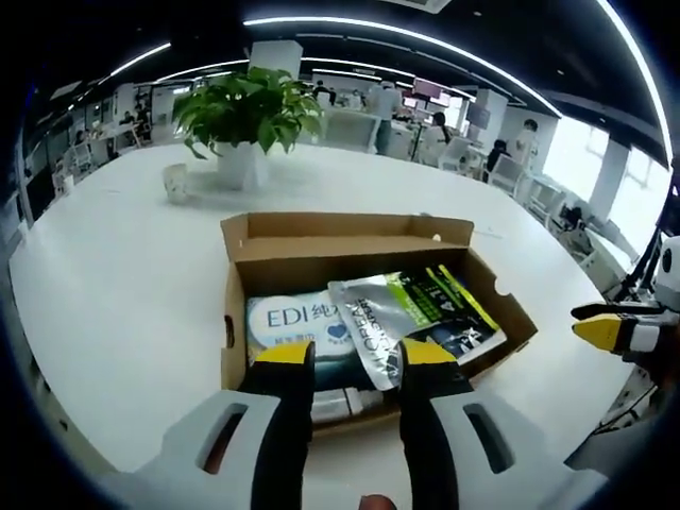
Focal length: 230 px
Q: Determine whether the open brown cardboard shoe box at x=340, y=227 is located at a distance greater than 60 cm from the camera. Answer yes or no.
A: No.
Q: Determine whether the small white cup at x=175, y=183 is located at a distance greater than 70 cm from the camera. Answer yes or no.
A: No.
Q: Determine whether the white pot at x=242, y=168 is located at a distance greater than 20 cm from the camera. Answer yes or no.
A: Yes.
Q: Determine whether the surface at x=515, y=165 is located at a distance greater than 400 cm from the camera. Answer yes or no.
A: No.
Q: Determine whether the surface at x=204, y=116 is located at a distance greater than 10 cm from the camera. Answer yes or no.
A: Yes.
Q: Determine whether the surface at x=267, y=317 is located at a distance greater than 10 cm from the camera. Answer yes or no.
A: Yes.
